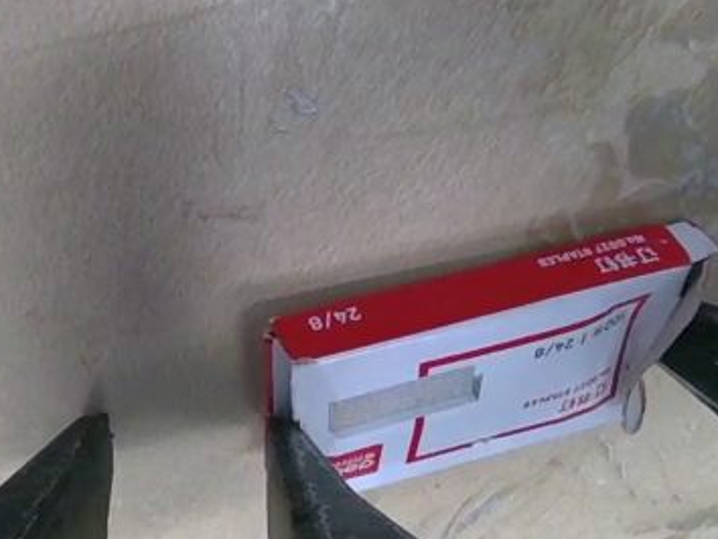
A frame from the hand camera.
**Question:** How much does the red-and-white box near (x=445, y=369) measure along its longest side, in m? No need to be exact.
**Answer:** 0.07 metres

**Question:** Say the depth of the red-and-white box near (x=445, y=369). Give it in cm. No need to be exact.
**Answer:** 14 centimetres

